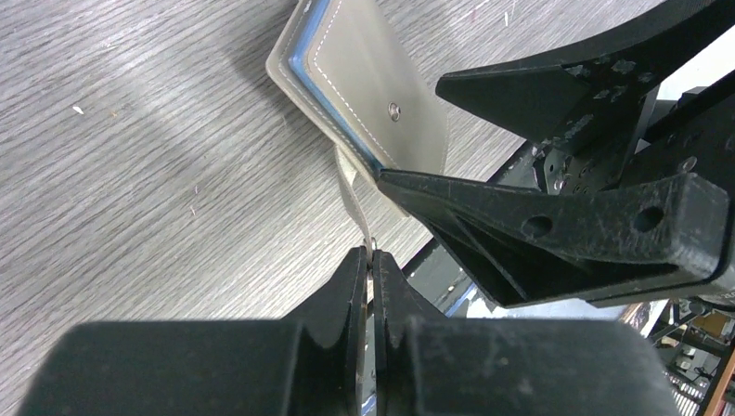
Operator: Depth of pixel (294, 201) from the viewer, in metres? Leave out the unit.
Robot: 0.204
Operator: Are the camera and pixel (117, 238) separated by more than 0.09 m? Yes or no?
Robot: Yes
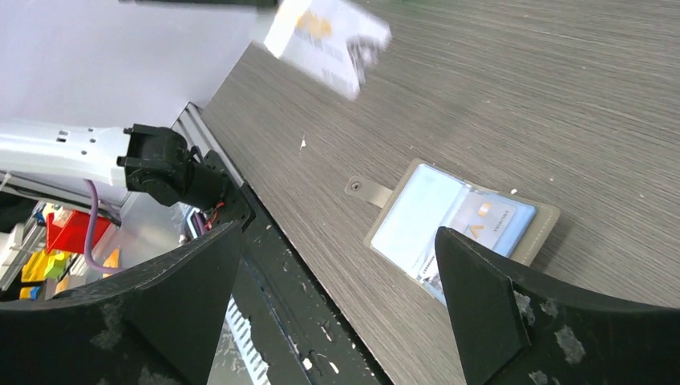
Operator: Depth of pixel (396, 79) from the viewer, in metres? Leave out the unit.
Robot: 0.413
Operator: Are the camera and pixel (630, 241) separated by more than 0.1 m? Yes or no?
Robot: Yes
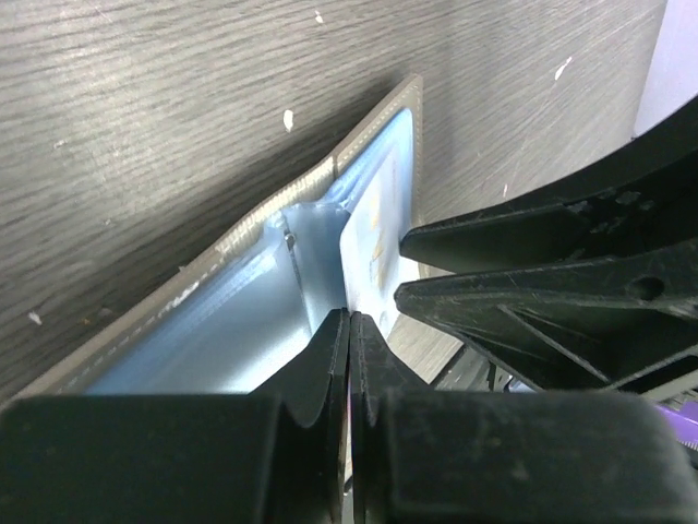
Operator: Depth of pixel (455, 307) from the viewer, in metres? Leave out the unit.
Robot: 0.167
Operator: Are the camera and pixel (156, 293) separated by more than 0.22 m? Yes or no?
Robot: No
